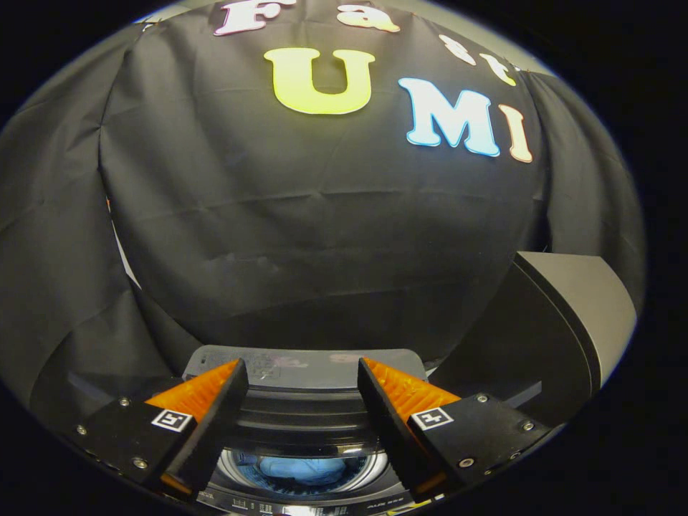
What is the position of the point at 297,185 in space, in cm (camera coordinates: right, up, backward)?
(-12.0, 22.6, -60.3)

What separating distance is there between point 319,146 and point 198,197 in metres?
0.362

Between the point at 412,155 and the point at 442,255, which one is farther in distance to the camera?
the point at 442,255

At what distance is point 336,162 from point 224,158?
0.992ft

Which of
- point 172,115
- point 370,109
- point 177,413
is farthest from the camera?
point 370,109

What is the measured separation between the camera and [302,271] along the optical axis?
693mm

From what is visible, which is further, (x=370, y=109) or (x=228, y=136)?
(x=370, y=109)

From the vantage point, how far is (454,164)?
655 millimetres

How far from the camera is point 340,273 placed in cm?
73.1

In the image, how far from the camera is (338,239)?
0.693 metres

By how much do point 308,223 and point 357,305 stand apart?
363 mm

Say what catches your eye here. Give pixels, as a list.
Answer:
- washing machine (301,419)
- lid (304,367)

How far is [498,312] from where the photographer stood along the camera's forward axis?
0.873ft

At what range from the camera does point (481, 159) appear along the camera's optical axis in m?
0.644

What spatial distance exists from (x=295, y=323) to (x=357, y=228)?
1.360 ft

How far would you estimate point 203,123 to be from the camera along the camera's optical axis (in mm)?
424

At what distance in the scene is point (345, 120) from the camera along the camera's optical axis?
561 millimetres

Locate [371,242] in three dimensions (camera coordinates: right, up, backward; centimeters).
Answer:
(8.6, 5.4, -72.0)
